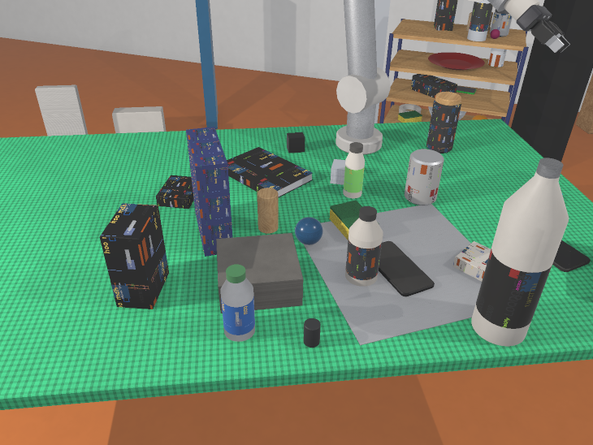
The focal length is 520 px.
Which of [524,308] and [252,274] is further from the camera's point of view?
[252,274]

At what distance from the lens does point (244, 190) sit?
48.70 inches

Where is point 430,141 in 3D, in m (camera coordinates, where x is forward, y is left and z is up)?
(1.403, -0.363, 0.218)

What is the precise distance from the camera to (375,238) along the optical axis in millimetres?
904

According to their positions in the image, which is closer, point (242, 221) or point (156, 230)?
point (156, 230)

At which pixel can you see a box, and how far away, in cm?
[264,268], 90.2 cm

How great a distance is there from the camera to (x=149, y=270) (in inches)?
34.28

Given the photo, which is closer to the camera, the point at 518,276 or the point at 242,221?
the point at 518,276

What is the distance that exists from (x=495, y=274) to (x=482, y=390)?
0.971m

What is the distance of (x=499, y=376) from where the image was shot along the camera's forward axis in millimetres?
1658

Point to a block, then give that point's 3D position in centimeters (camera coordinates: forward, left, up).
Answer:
(296, 142), at (138.3, 0.2, 21.4)

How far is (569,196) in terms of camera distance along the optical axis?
1.232 m

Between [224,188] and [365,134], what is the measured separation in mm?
567

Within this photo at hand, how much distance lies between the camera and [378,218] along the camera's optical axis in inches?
45.01

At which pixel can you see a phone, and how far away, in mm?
[402,271], 983 mm

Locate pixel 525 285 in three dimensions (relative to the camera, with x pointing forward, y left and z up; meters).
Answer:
(0.771, -0.339, -0.093)

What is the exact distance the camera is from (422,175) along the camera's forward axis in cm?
114.5

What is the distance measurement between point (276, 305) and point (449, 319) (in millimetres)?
298

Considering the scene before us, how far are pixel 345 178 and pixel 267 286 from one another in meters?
0.415

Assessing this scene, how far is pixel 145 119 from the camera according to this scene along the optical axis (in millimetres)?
2531
